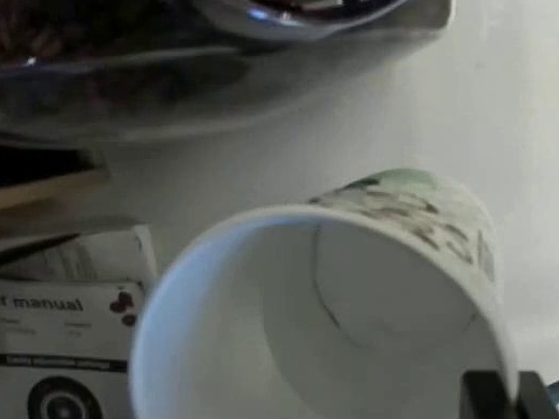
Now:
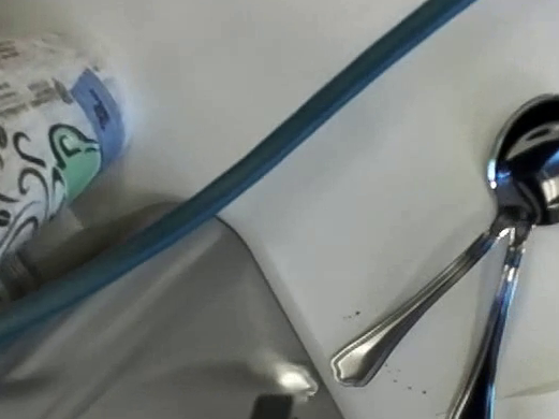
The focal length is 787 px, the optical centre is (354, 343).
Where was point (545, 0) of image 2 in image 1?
out of view
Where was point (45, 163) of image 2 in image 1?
hidden
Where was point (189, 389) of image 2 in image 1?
out of view
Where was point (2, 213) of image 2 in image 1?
hidden
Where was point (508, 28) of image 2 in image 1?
out of view
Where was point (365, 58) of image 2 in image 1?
out of view
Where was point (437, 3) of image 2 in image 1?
out of view
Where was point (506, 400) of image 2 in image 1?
out of view
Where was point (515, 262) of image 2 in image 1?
out of view
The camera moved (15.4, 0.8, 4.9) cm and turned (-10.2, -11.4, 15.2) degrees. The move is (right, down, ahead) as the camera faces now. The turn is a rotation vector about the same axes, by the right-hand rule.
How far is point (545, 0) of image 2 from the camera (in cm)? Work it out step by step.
Same point in image 1: out of view, so can't triangulate
Depth ≈ 25.9 cm
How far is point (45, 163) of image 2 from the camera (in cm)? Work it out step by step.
Same point in image 1: hidden, so can't triangulate
Depth ≈ 26.7 cm
